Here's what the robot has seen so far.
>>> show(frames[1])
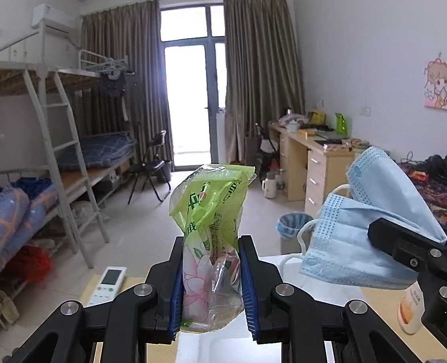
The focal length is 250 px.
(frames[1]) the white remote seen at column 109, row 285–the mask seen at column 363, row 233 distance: 0.44 metres
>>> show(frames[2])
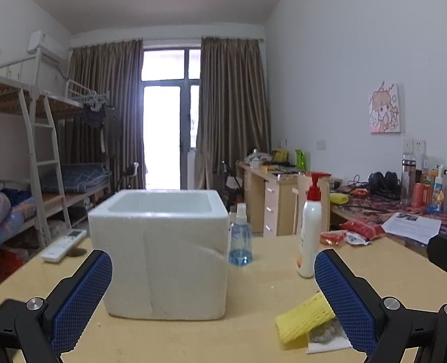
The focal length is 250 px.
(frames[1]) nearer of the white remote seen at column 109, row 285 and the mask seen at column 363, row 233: the mask
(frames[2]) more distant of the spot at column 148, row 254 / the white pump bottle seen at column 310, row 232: the white pump bottle seen at column 310, row 232
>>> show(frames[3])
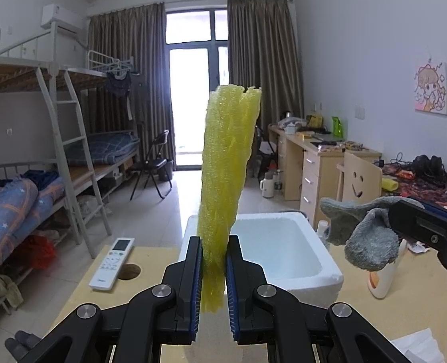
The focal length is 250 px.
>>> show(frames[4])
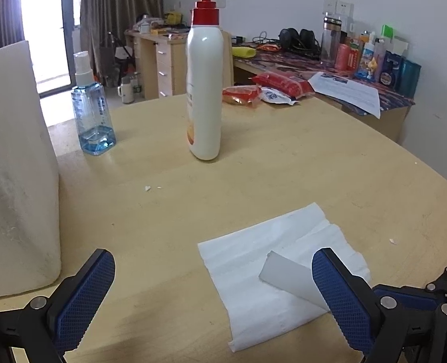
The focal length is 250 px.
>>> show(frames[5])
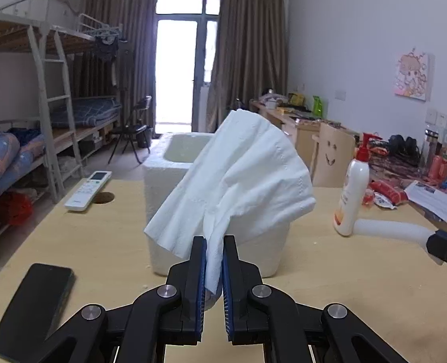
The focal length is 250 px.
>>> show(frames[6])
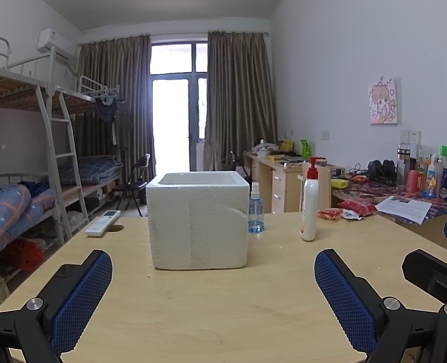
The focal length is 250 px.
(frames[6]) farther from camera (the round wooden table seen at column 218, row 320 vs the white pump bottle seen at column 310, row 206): the white pump bottle
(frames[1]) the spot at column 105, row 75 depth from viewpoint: 2.29 metres
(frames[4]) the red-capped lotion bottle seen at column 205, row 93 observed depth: 0.23 metres
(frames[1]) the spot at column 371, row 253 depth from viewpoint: 0.12 metres
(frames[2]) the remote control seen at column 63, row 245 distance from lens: 0.47 metres
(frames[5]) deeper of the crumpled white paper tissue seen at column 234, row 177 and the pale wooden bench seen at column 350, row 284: the pale wooden bench
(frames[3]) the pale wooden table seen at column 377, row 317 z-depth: 0.31 metres
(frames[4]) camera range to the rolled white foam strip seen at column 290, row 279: 0.15 metres
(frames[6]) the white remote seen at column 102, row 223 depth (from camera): 0.60 metres
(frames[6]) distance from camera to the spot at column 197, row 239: 0.42 metres
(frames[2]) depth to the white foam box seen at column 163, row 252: 0.28 metres
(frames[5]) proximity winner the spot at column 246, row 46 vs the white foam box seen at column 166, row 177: the white foam box seen at column 166, row 177
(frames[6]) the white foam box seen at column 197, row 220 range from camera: 0.41 metres
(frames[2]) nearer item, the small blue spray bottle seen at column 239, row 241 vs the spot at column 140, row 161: the small blue spray bottle seen at column 239, row 241
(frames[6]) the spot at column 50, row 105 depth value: 1.59 metres
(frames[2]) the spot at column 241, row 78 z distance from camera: 3.61 metres
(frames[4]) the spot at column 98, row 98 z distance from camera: 0.25 metres
